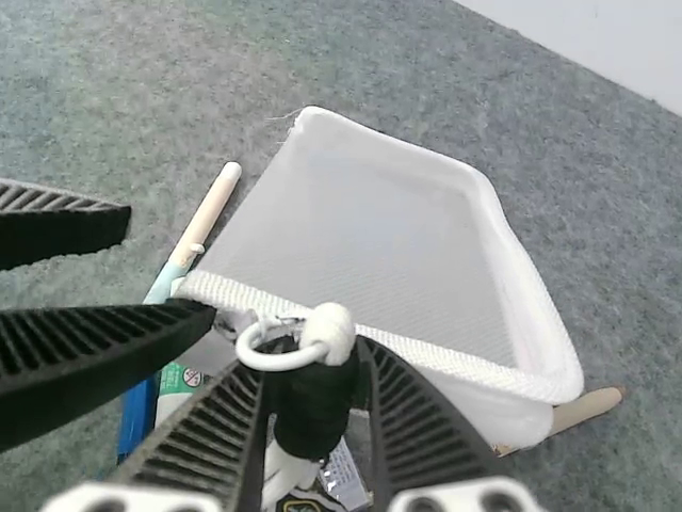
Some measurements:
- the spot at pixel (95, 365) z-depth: 10.5 cm.
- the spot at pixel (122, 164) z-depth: 31.1 cm.
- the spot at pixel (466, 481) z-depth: 7.9 cm.
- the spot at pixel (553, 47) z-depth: 41.5 cm.
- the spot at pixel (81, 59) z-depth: 36.0 cm.
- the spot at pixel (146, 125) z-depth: 33.0 cm.
